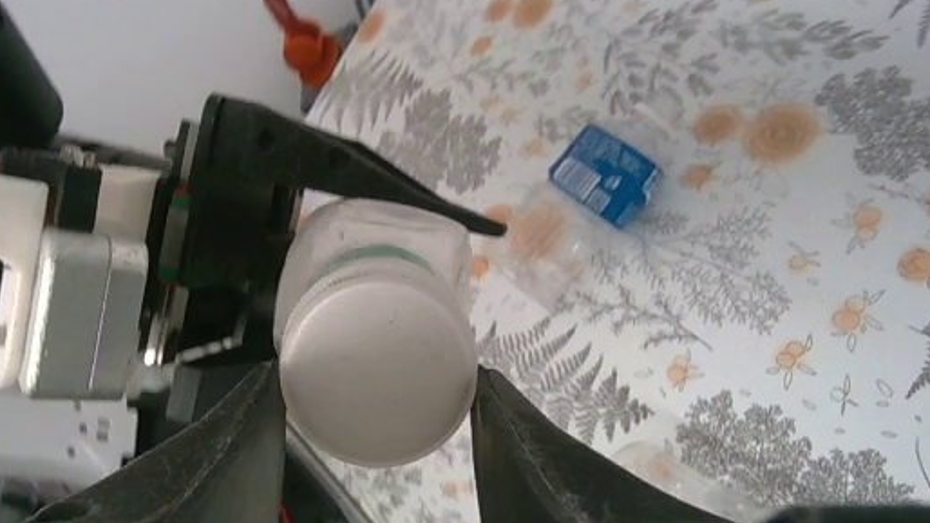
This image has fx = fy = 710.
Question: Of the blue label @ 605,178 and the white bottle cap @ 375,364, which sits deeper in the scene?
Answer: The blue label sits farther back.

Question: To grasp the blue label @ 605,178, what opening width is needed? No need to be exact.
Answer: Just about 6 cm.

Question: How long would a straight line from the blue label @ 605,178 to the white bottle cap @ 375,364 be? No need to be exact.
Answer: 35 cm or so.

